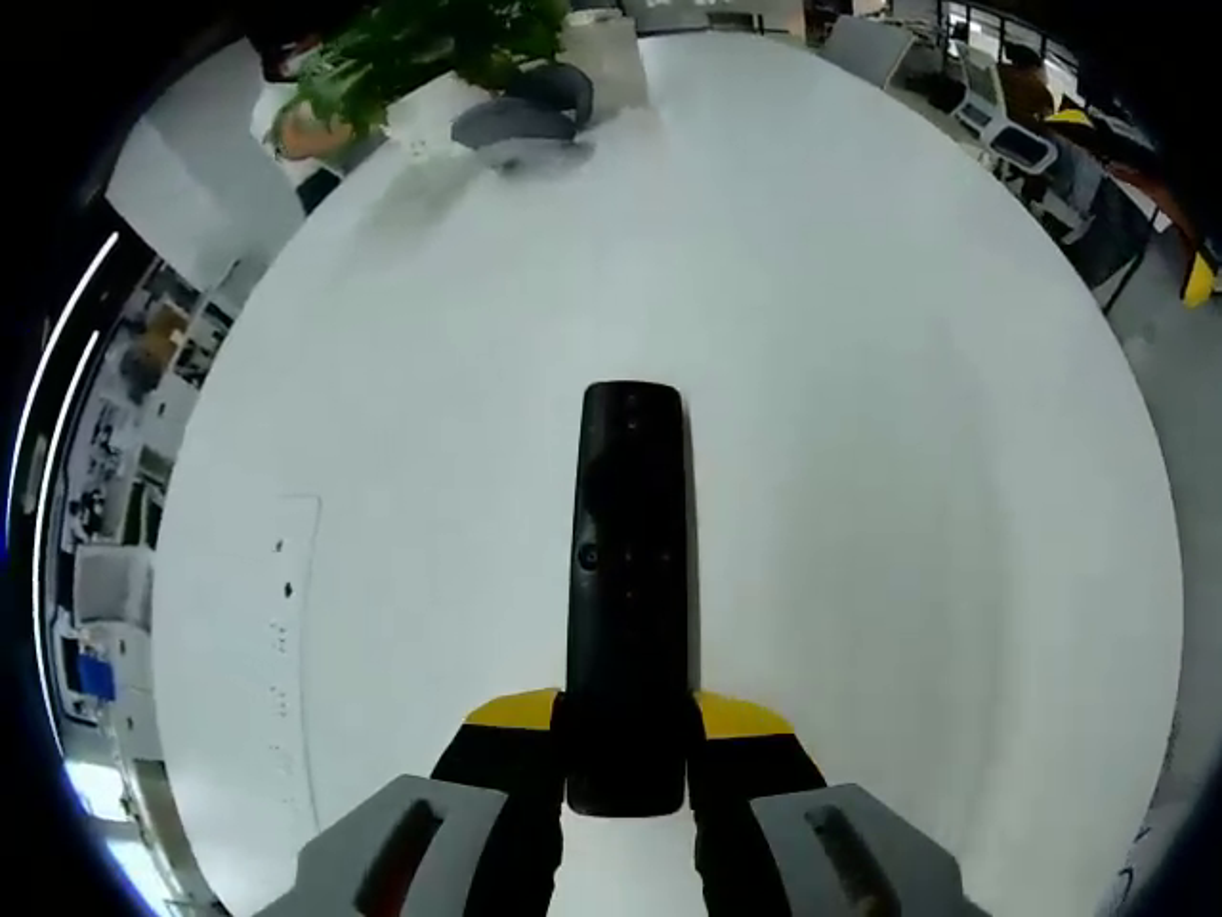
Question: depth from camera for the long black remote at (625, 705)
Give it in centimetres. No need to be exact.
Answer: approx. 10 cm

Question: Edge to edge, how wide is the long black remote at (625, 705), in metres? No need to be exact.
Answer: approx. 0.04 m

